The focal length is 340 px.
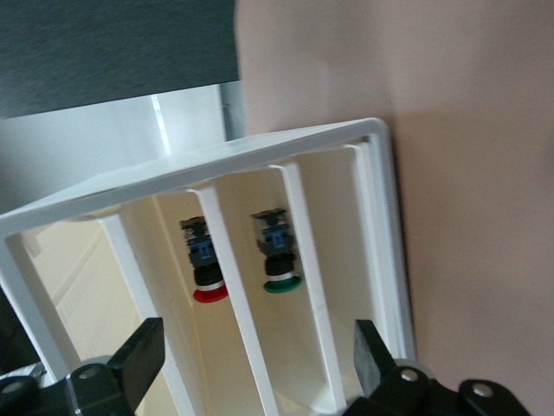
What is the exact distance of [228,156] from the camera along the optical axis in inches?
9.39

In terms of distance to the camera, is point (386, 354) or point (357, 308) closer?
point (386, 354)

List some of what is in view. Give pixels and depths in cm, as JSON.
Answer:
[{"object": "red button", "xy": [205, 266], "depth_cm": 31.2}]

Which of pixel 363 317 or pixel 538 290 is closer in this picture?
pixel 538 290

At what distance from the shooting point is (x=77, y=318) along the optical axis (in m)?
0.269

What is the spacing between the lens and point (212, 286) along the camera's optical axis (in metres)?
0.314

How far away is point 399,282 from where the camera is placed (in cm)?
30.7

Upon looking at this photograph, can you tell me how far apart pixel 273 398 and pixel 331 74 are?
1.040ft

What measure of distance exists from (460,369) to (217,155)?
268 mm

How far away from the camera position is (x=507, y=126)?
187 mm

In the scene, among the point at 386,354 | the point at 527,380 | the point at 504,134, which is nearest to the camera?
the point at 386,354

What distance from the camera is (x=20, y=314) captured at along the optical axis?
21.2 centimetres

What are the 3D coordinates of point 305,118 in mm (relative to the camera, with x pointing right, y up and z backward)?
(34, 120, -431)

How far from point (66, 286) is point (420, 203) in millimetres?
292

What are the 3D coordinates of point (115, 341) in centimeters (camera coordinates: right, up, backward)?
(-16.4, -13.0, -33.3)

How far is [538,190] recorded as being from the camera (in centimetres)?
18.0

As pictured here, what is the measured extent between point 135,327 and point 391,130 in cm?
35.3

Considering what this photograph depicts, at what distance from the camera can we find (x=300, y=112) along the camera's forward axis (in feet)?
1.456
